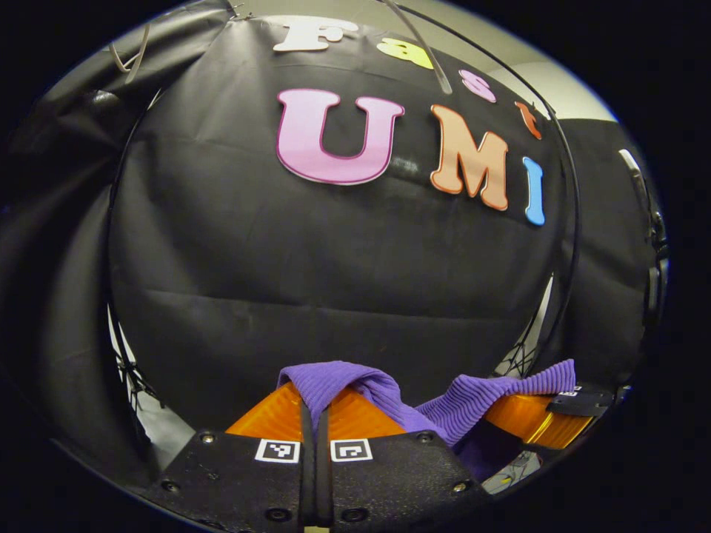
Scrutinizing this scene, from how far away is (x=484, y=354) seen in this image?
0.619 m

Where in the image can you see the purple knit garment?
[361, 389]

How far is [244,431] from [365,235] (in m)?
0.449

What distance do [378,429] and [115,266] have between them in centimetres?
51.5

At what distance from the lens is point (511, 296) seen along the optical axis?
0.593m

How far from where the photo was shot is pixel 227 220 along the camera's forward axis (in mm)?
378

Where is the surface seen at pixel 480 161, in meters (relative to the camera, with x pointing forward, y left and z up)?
(0.525, -0.357, 0.322)

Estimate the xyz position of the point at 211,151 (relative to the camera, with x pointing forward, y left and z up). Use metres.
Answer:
(0.346, 0.268, 0.262)

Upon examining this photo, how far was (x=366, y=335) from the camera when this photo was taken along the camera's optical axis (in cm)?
51.3

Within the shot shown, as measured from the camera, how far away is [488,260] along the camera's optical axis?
1.946 feet

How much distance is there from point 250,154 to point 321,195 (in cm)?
17.3

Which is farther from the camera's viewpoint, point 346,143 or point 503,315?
point 503,315

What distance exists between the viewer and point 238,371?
409 mm

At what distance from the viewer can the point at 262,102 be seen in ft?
1.222

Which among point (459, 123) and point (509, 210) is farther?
point (509, 210)

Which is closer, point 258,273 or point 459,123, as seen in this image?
point 258,273

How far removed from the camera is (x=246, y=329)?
412 mm

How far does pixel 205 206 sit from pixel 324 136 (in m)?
0.295
